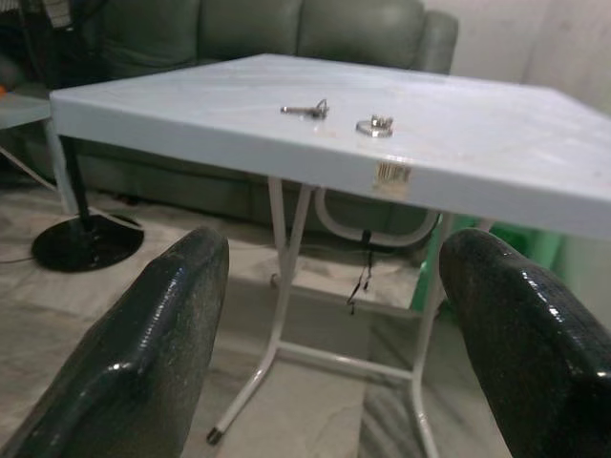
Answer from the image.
The key at (305, 112) sits 44 centimetres from the camera.
From the viewpoint of this photo, the spot at (250, 380) is 85 centimetres away.
The distance between the camera and the spot at (487, 181) comes out to 33 centimetres.
Between the spot at (549, 167) and the spot at (76, 192), the nearer to the camera turns out to be the spot at (549, 167).
Comparing the spot at (484, 168) and the spot at (462, 271), the more distant object is the spot at (484, 168).
The z-distance from the camera to the spot at (323, 168) is 36 centimetres.
The vector from the key at (305, 112) to the spot at (462, 271) has a length of 38 centimetres.
The segment joining the spot at (76, 192) and the spot at (487, 181) has a length of 132 centimetres.
